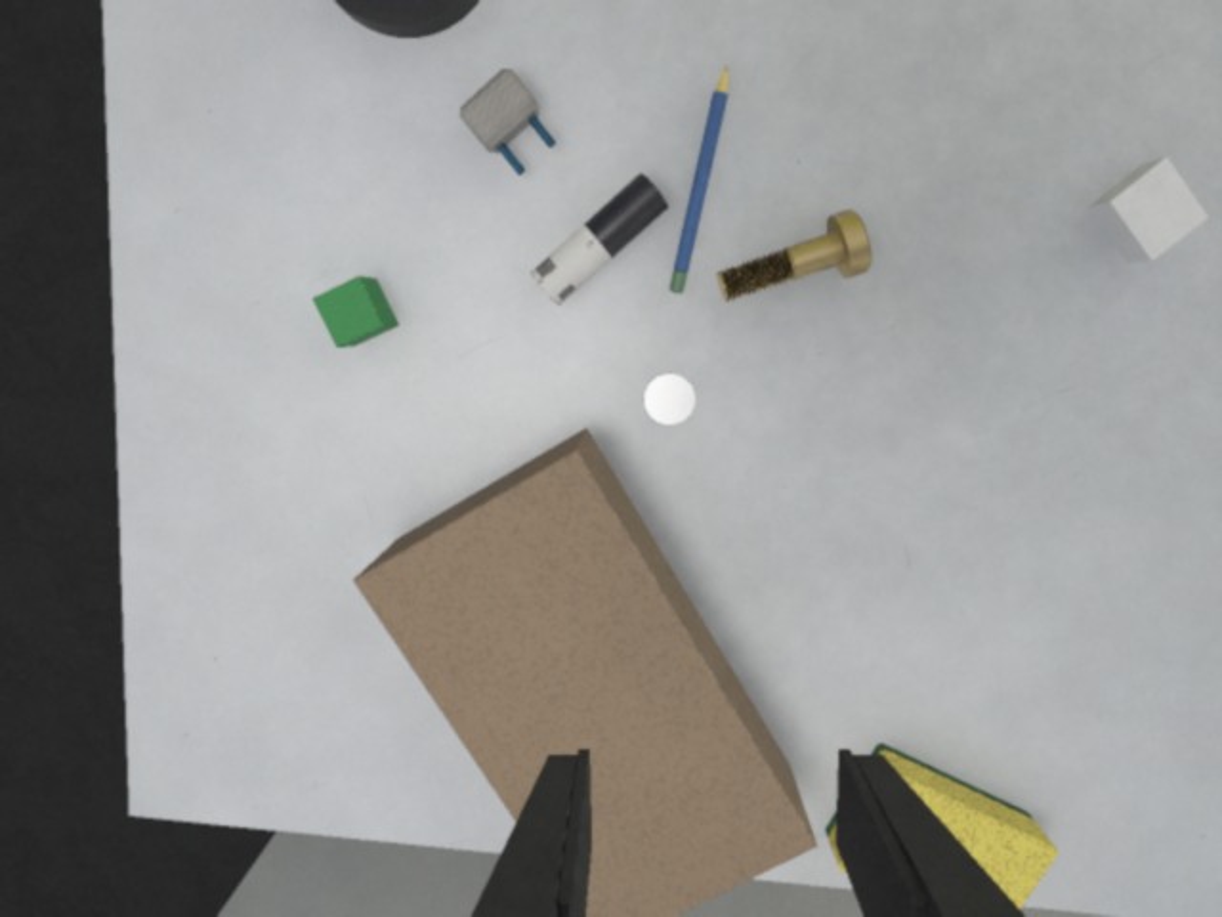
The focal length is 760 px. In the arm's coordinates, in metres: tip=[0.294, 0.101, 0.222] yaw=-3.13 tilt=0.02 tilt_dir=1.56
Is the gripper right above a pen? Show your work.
Pen: pixel (699, 184)
Where the gripper would land: (658, 448)
Offset right in the image ≈ 0.020 m
Offset up in the image ≈ 0.129 m
Image right, in the arm's axes = (cos(yaw), sin(yaw)) = (cos(-3.13), sin(-3.13)) = (-1.000, -0.012)
Image up, in the arm's axes = (-sin(yaw), cos(yaw)) = (0.012, -1.000)
Move = offset right × image right + offset up × image up = 0.020 × (-1.000, -0.012) + 0.129 × (0.012, -1.000) = (-0.018, -0.129) m
New position = tip + move = (0.294, 0.101) + (-0.018, -0.129) = (0.276, -0.028) m
Distance to move = √((-0.018)² + (-0.129)²) = 0.130 m
Lined up (within 0.02 m)? 0.130 ≥ 0.02, so no
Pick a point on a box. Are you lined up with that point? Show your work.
Box: pixel (594, 667)
Where the gripper would land: (658, 448)
Offset right in the image ≈ -0.031 m
Offset up in the image ≈ -0.088 m
Image right, in the arm's axes = (cos(yaw), sin(yaw)) = (cos(-3.13), sin(-3.13)) = (-1.000, -0.012)
Image up, in the arm's axes = (-sin(yaw), cos(yaw)) = (0.012, -1.000)
Move = offset right × image right + offset up × image up = -0.031 × (-1.000, -0.012) + (-0.088) × (0.012, -1.000) = (0.030, 0.088) m
New position = tip + move = (0.294, 0.101) + (0.030, 0.088) = (0.324, 0.189) m
Distance to move = √(0.030² + 0.088²) = 0.093 m
Lined up (within 0.02 m)? 0.093 ≥ 0.02, so no
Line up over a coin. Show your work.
Coin: pixel (669, 398)
Where the gripper would land: (658, 448)
Offset right in the image ≈ 0.006 m
Offset up in the image ≈ 0.027 m
Image right, in the arm's axes = (cos(yaw), sin(yaw)) = (cos(-3.13), sin(-3.13)) = (-1.000, -0.012)
Image up, in the arm's axes = (-sin(yaw), cos(yaw)) = (0.012, -1.000)
Move = offset right × image right + offset up × image up = 0.006 × (-1.000, -0.012) + 0.027 × (0.012, -1.000) = (-0.006, -0.027) m
New position = tip + move = (0.294, 0.101) + (-0.006, -0.027) = (0.288, 0.074) m
Distance to move = √((-0.006)² + (-0.027)²) = 0.028 m
Lined up to begin with (within 0.02 m)? 0.028 ≥ 0.02, so no
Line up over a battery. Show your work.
Battery: pixel (600, 239)
Where the gripper would land: (658, 448)
Offset right in the image ≈ -0.026 m
Offset up in the image ≈ 0.103 m
Image right, in the arm's axes = (cos(yaw), sin(yaw)) = (cos(-3.13), sin(-3.13)) = (-1.000, -0.012)
Image up, in the arm's axes = (-sin(yaw), cos(yaw)) = (0.012, -1.000)
Move = offset right × image right + offset up × image up = -0.026 × (-1.000, -0.012) + 0.103 × (0.012, -1.000) = (0.027, -0.103) m
New position = tip + move = (0.294, 0.101) + (0.027, -0.103) = (0.321, -0.002) m
Distance to move = √(0.027² + (-0.103)²) = 0.106 m
Lined up to begin with (within 0.02 m)? 0.106 ≥ 0.02, so no
